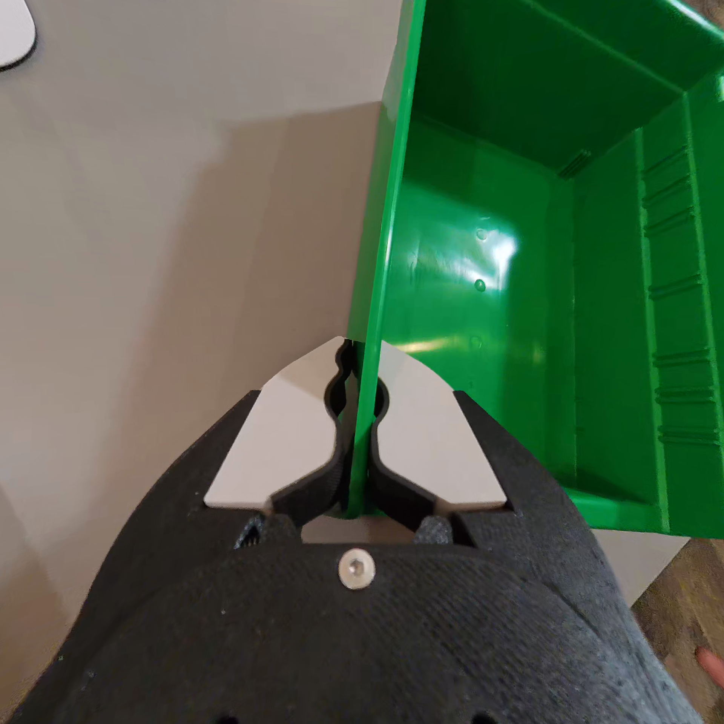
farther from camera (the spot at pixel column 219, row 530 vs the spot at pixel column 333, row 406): The spot at pixel column 333, row 406
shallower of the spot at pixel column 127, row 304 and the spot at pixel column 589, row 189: The spot at pixel column 127, row 304
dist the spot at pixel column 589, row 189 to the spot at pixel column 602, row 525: 250 millimeters
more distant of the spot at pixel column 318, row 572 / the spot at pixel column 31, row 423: The spot at pixel column 31, row 423
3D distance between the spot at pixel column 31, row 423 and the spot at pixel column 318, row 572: 175 millimeters
